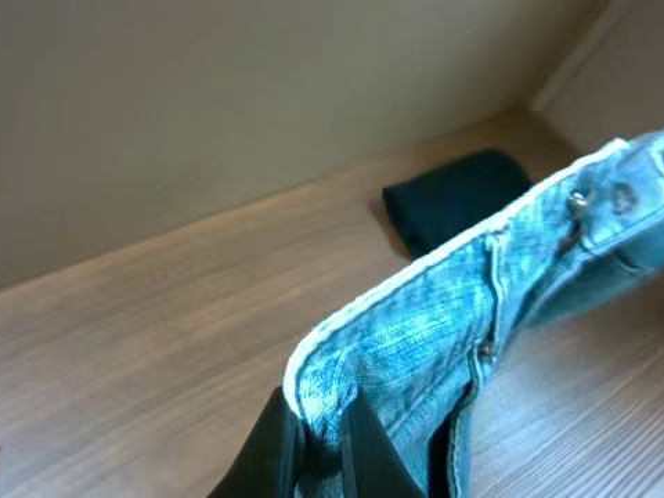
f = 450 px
range offset pixel 347,108 behind pixel 262,71 = 0.140 metres
range offset pixel 450,220 behind pixel 42,198 = 0.205 metres
range offset pixel 655,314 behind pixel 143,342 = 0.152 metres
pixel 637,383 distance from lens = 0.635 metres
pixel 347,108 → pixel 42,198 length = 0.409 metres
distance between pixel 637,383 and pixel 262,71 = 0.656 metres
